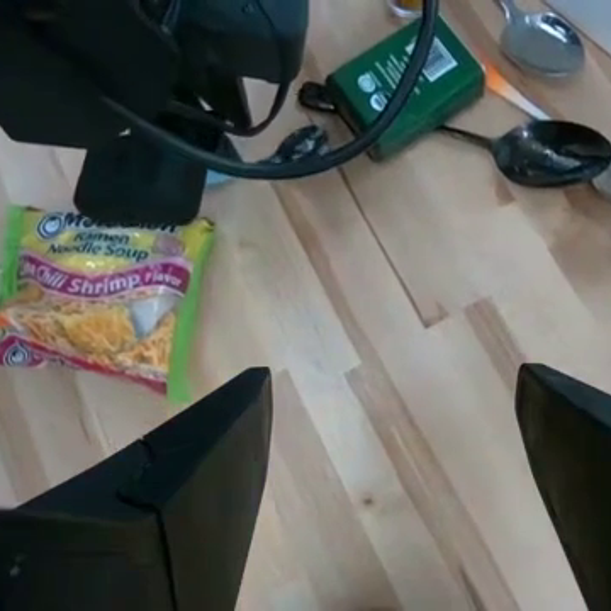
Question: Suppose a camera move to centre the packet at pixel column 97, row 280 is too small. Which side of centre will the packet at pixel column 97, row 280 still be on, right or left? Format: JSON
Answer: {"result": "left"}

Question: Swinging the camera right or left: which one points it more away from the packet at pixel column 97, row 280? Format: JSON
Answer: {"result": "right"}

